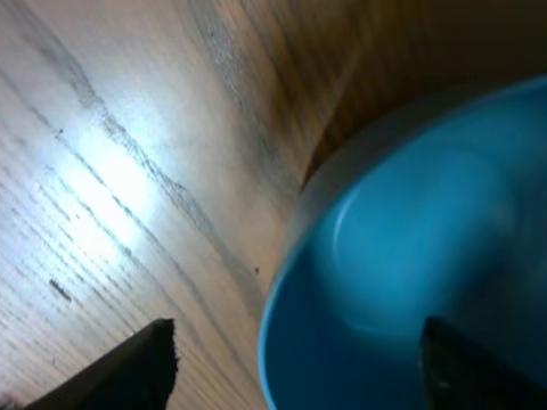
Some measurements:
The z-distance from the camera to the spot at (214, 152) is 0.151 m.
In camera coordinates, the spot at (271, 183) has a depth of 0.159 m.
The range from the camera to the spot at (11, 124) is 0.140 m.
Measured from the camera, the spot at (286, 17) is 0.131 m away.
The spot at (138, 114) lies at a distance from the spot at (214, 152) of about 0.032 m.
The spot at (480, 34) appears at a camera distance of 0.138 m.
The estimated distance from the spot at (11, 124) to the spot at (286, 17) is 0.109 m.
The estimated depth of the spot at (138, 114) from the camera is 0.142 m.
